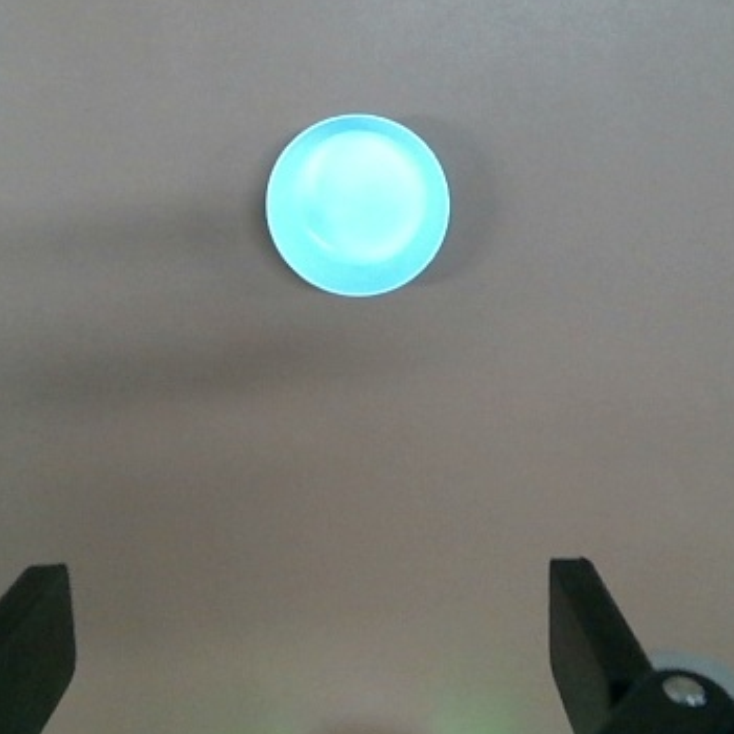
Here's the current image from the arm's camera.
forward reach from fingertips to the blue bowl at <356, 187> - 0.422 m
TCP lateral offset to the blue bowl at <356, 187> - 0.009 m to the right
wrist image vertical delta from the gripper axis to the blue bowl at <356, 187> - 0.077 m up
